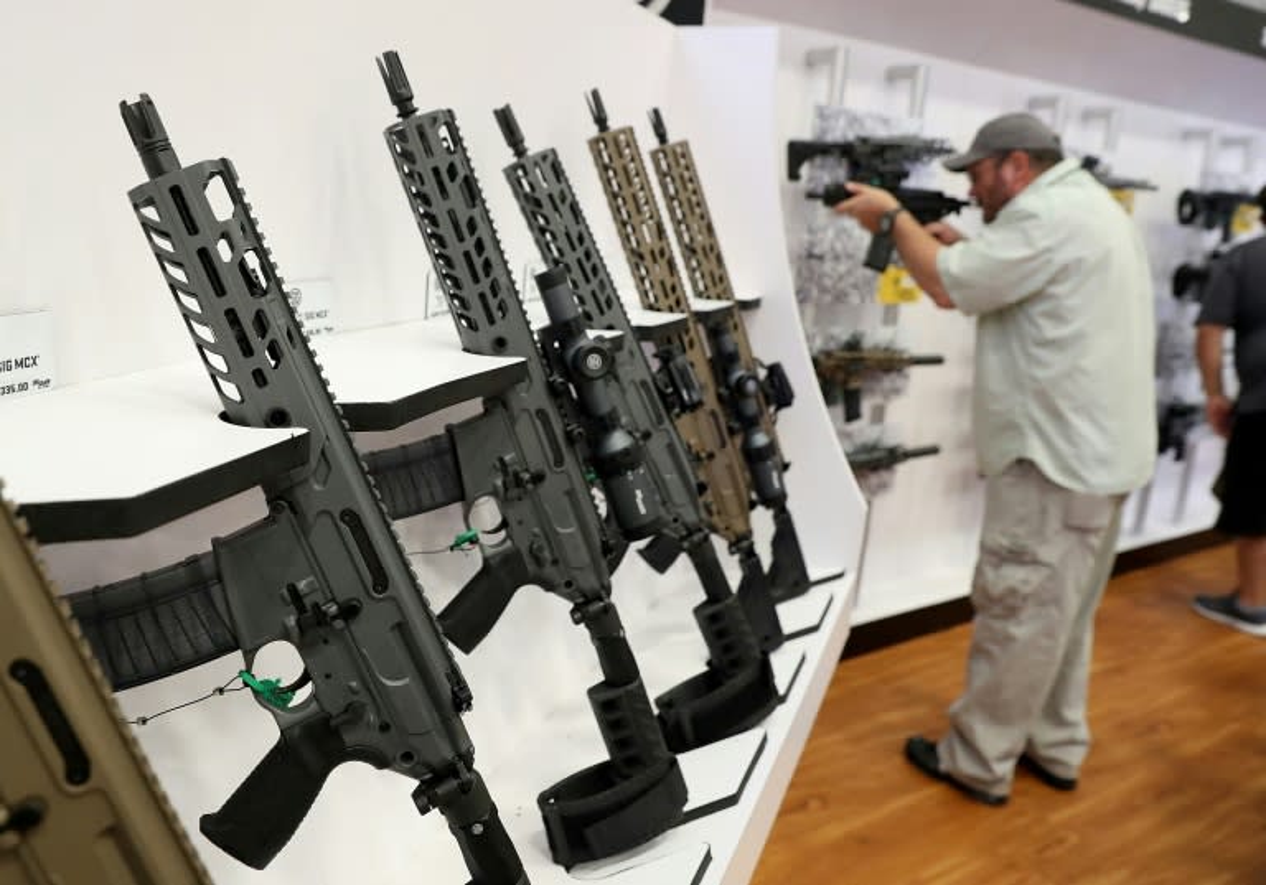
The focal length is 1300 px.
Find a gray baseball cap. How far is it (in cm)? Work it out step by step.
Location: (1004, 139)
Endpoints: (943, 160), (1049, 127)
Size in the image = √((1049 - 943)² + (160 - 127)²) = 111 px
Physical size ≈ 26.8 cm
Distance = focal length · physical size / size in the image = 1300 · 26.8 / 111 = 313.9 cm
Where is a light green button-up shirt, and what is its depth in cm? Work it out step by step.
Location: (1062, 335)
Endpoints: (1042, 173), (1082, 490)
Size in the image = √((1082 - 1042)² + (490 - 173)²) = 320 px
Physical size ≈ 76.5 cm
Distance = focal length · physical size / size in the image = 1300 · 76.5 / 320 = 310.8 cm
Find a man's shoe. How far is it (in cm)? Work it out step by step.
Location: (933, 770)
Endpoints: (905, 744), (996, 806)
Size in the image = √((996 - 905)² + (806 - 744)²) = 110 px
Physical size ≈ 30.5 cm
Distance = focal length · physical size / size in the image = 1300 · 30.5 / 110 = 360.5 cm
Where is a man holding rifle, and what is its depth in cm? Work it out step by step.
Location: (1034, 435)
Endpoints: (1004, 801), (1039, 124)
Size in the image = √((1039 - 1004)² + (801 - 124)²) = 678 px
Physical size ≈ 166.1 cm
Distance = focal length · physical size / size in the image = 1300 · 166.1 / 678 = 318.5 cm
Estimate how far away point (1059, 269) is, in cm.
305.2
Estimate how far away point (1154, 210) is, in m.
5.053
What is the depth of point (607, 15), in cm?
265.8
